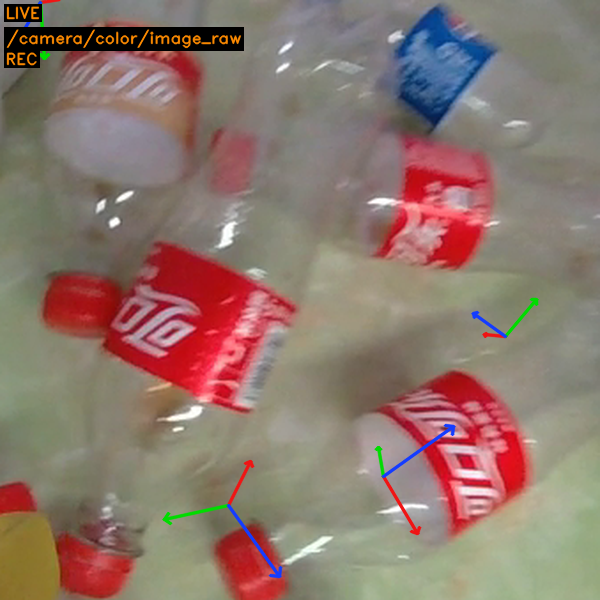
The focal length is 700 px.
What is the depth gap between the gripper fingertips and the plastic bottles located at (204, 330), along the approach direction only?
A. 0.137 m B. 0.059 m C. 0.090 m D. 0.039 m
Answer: A
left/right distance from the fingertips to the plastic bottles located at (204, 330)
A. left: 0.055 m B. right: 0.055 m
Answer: A
